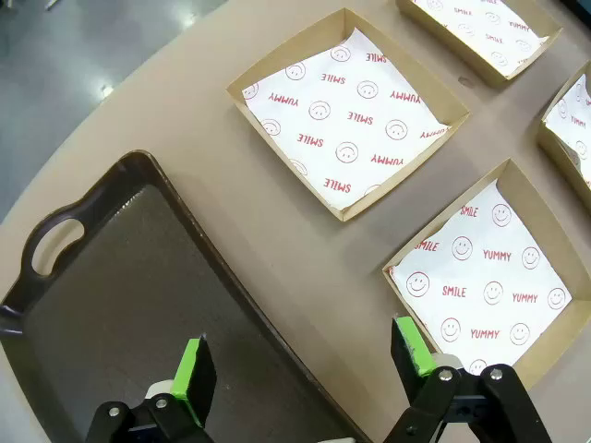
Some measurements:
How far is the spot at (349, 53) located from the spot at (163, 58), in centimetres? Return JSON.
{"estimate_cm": 18.8}
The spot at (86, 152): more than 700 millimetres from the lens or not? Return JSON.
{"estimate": false}
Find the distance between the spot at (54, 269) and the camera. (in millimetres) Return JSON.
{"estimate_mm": 275}
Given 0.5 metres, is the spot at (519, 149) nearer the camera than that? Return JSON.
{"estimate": true}
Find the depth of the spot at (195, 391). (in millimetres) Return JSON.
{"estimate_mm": 102}
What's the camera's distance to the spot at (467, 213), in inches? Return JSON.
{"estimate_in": 9.3}
